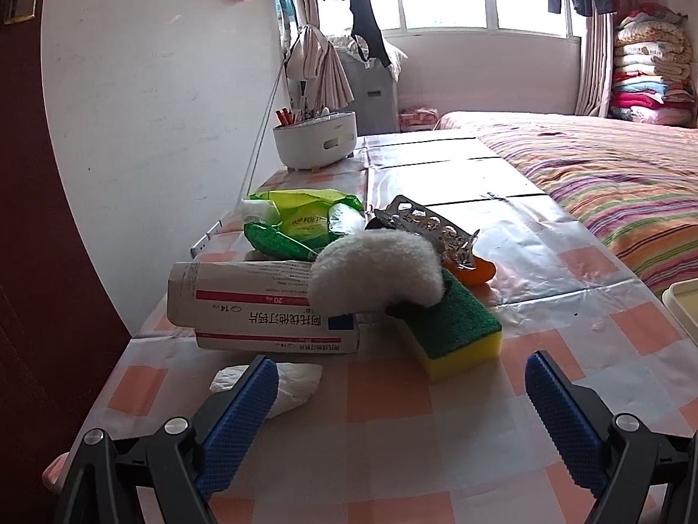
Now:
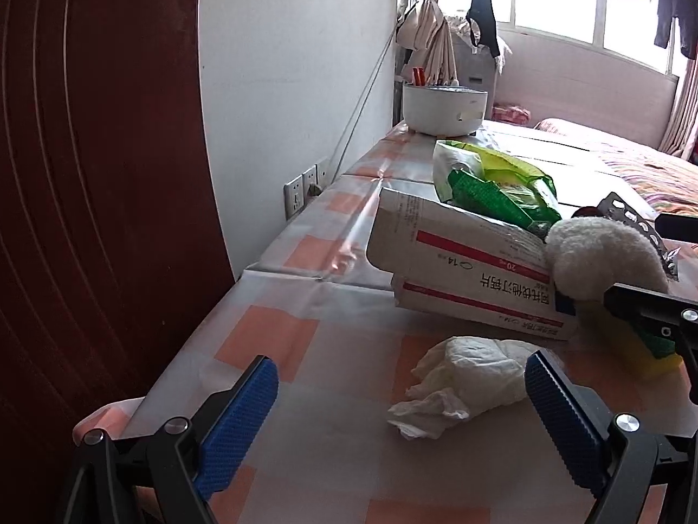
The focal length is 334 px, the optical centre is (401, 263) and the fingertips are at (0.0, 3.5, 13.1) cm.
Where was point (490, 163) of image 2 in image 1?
[295, 201]
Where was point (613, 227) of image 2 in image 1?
[368, 238]
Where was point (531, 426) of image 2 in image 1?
[296, 434]
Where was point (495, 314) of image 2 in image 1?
[270, 343]
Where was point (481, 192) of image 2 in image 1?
[263, 238]
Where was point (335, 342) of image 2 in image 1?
[174, 384]
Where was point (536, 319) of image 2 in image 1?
[310, 340]
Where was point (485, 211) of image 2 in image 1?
[271, 252]
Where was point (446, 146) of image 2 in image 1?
[246, 200]
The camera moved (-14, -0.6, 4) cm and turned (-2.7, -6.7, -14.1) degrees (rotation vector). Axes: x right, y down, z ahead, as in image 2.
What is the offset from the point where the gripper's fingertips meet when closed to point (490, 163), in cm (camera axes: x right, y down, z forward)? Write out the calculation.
Same point in image 1: (295, 201)
Lens distortion: too large to triangulate
Depth by eye ≈ 30.5 cm
Right of the camera ≈ 8.7 cm
Down from the camera ≈ -9.8 cm
Offset = (right, down, depth) - fingertips = (8.7, -9.8, 30.5) - (0.0, 3.5, 13.1) = (8.7, -13.3, 17.4) cm
Is that point where the fingertips would close? no
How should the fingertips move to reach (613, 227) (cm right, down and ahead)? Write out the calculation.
Same point in image 1: (368, 238)
Lens distortion: too large to triangulate
Depth by eye ≈ 20.2 cm
Right of the camera ≈ 15.1 cm
Down from the camera ≈ -2.6 cm
Offset = (right, down, depth) - fingertips = (15.1, -2.6, 20.2) - (0.0, 3.5, 13.1) = (15.1, -6.1, 7.1) cm
Is that point where the fingertips would close? no
